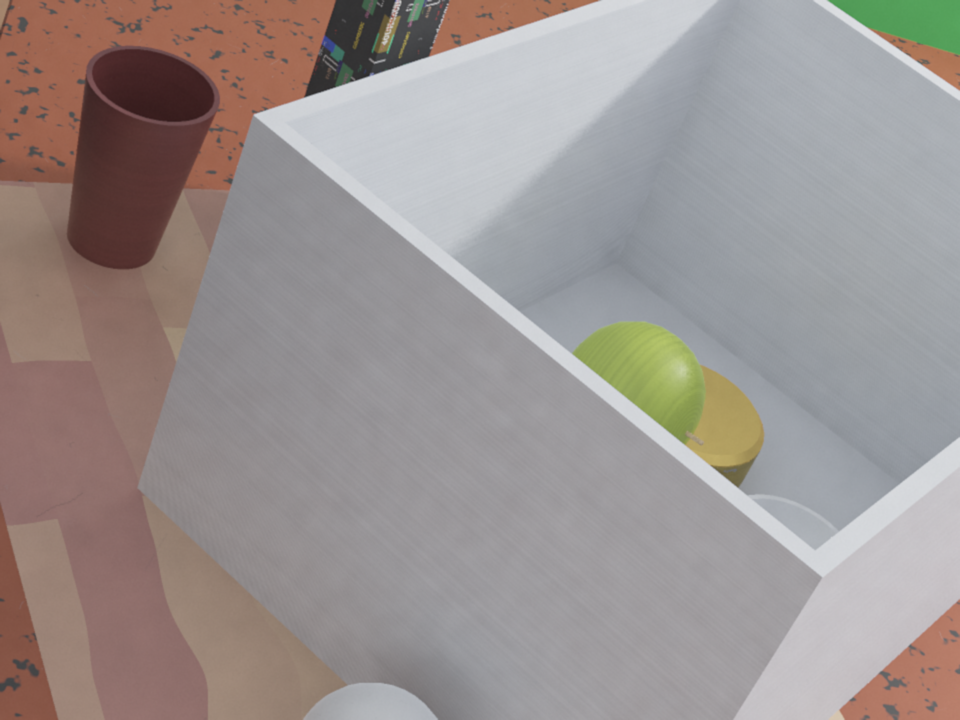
Prompt: From where this photo was taken, how far away is the cup at (135,151), in millimetres? Number only.
Response: 1013

Prompt: Looking at this photo, is the point at (514,30) or the point at (558,283) farther from where the picture was taken?
Response: point at (558,283)

Prompt: i need the depth for the point at (895,448)
Use millimetres. Number only.
Response: 1146

Prompt: Work out how far the point at (761,317) is from the camera's viewpoint. Use millimetres. Number only.
Response: 1175

Prompt: Between the point at (775,528) and the point at (259,295), which is nearer the lens?
Response: point at (775,528)

Prompt: What depth does the camera see the point at (473,702) at, in millimetres? Number only.
Response: 853

